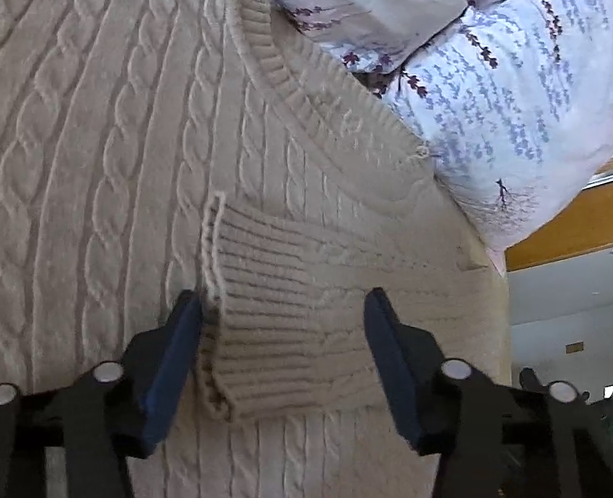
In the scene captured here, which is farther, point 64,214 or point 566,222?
point 566,222

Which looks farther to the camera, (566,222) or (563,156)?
(566,222)

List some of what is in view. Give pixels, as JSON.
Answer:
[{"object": "beige cable-knit sweater", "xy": [28, 149]}]

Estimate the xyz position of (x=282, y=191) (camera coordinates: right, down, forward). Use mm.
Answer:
(-11, -26, 174)

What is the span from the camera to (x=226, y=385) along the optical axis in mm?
130

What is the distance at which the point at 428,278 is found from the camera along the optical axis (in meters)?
0.302

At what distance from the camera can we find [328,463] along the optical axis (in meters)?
0.166

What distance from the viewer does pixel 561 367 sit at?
3792mm

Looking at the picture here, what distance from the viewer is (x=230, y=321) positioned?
13.7 centimetres

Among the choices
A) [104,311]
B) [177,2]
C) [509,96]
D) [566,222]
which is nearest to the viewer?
[104,311]

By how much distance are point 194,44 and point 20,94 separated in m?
0.081

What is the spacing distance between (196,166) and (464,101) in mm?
236

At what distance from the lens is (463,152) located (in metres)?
0.309

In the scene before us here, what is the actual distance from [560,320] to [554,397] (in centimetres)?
493.6

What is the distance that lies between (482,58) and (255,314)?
0.264m

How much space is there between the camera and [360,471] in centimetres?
18.4

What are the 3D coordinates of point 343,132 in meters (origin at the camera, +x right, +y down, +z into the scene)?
(0.024, -0.073, 0.231)

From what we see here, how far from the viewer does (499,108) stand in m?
0.284
